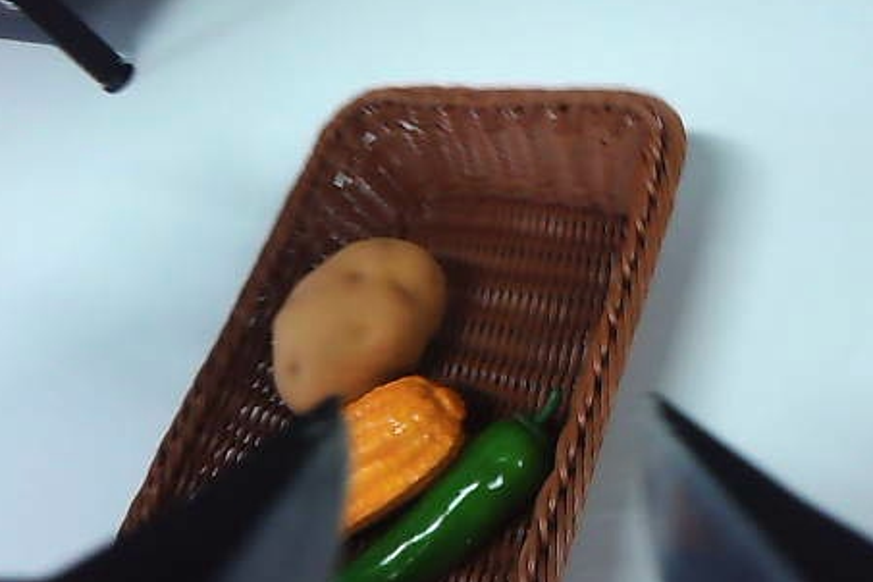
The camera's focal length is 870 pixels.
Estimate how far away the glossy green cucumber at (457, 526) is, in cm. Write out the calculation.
Real size ~ 3.0 cm
Endpoints: (424, 490), (477, 548)
Size in pixels = sqrt((477 - 424)**2 + (548 - 490)**2) = 79 px
Depth = focal length * real size / size in pixels = 870 * 3.0 / 79 = 33.0 cm
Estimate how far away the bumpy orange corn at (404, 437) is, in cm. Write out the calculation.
Real size ~ 5.0 cm
Endpoints: (403, 504), (405, 377)
Size in pixels = sqrt((405 - 403)**2 + (504 - 377)**2) = 127 px
Depth = focal length * real size / size in pixels = 870 * 5.0 / 127 = 34.3 cm
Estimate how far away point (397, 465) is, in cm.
34.2
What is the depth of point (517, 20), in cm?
53.4
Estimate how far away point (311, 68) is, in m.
0.586
